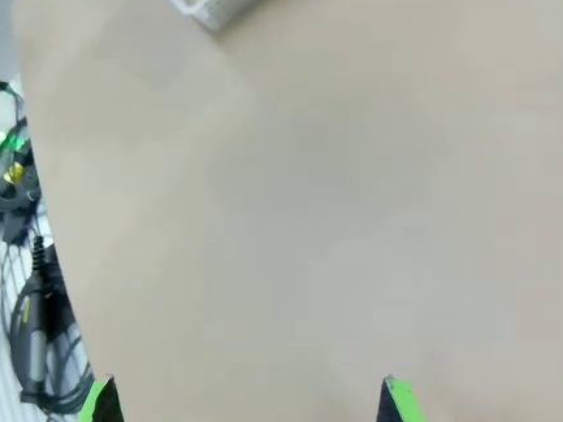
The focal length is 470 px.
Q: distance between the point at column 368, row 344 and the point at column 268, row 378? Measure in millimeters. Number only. 81
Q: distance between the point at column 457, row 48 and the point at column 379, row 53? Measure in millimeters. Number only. 69
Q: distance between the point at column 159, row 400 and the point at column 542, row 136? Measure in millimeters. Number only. 374
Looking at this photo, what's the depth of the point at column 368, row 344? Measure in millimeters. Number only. 318
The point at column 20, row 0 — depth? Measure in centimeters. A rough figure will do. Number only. 80
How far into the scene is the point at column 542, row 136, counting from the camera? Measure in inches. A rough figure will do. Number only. 12
